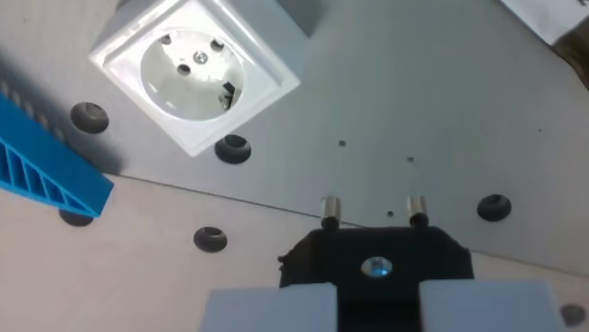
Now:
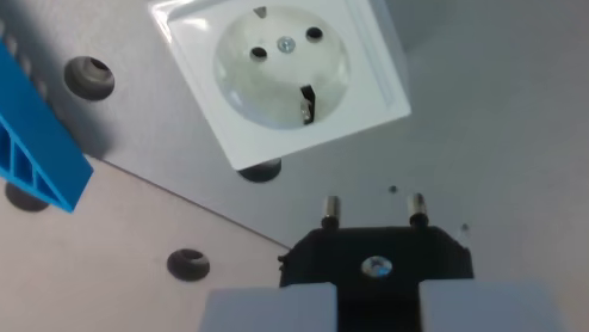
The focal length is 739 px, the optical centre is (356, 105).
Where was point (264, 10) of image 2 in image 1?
[167, 38]
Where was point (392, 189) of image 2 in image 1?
[341, 143]
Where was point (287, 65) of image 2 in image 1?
[207, 71]
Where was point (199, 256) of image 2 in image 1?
[218, 232]
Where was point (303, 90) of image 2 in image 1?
[225, 86]
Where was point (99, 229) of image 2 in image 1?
[136, 228]
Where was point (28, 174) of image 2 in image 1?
[59, 197]
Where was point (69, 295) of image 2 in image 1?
[133, 284]
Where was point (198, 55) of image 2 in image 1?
[133, 82]
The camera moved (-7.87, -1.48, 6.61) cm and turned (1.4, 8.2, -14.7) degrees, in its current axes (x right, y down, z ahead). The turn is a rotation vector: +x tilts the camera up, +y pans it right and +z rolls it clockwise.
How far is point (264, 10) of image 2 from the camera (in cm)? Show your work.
Same point in image 1: (167, 38)
Lens distortion: small
Corrected for the turn = (167, 38) rotated by (-1.4, -8.2, 14.7) degrees = (74, -8)
Parallax in x = 74 − 264 = -190 px
Pixels from centre = 74 − 356 = -282 px
Depth = (focal length × move right − pixels from centre × move ahead) / parallax = (739 × (-7.87) − (-282) × 6.61) / (-190) = (-5815.93 − (-1864.02)) / (-190) = -3951.91 / (-190) = 20.8 cm
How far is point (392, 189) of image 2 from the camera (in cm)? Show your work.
Same point in image 1: (341, 143)
Lens distortion: small
Corrected for the turn = (341, 143) rotated by (-1.4, -8.2, 14.7) degrees = (224, 143)
Parallax in x = 224 − 392 = -168 px
Pixels from centre = 224 − 356 = -132 px
Depth = (focal length × move right − pixels from centre × move ahead) / parallax = (739 × (-7.87) − (-132) × 6.61) / (-168) = (-5815.93 − (-872.52)) / (-168) = -4943.41 / (-168) = 29.4 cm
